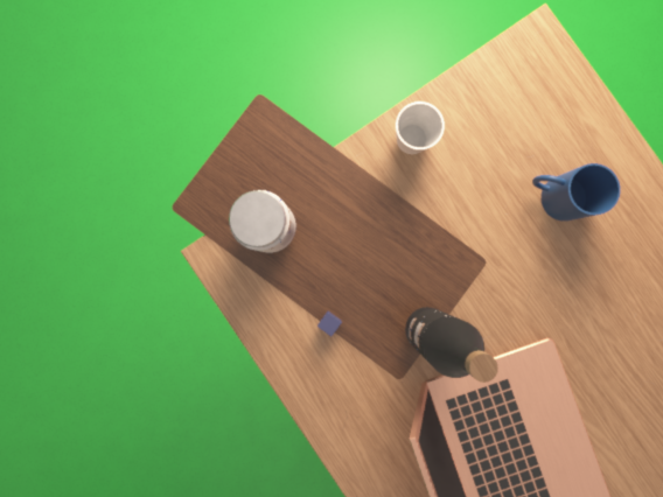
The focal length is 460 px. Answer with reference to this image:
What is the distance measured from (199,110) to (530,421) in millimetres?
1239

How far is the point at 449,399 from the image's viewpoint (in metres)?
0.767

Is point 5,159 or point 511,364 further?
point 5,159

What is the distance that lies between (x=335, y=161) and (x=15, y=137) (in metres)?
1.201

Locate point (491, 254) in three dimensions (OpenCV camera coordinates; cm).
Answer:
(27.7, 1.1, 78.9)

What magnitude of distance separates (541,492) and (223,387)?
934mm

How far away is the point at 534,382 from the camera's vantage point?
2.518 feet

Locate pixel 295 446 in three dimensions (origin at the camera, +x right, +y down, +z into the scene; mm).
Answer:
(-107, 598, 1395)

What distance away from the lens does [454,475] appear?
0.721 meters

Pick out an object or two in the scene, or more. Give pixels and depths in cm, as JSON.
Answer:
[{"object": "laptop", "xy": [510, 447], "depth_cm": 76.3}, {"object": "block", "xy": [329, 323], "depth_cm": 75.7}, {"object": "bottle", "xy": [449, 344], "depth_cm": 55.8}, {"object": "jar", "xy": [262, 222], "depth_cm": 66.2}]

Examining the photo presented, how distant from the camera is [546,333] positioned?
0.782 meters

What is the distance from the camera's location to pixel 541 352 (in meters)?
0.769

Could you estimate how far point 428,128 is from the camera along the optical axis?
774 millimetres

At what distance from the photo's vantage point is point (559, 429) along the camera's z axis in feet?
2.506

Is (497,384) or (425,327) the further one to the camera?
(497,384)

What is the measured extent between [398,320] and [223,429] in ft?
2.851

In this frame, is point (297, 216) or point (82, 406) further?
point (82, 406)

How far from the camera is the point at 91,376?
4.628ft
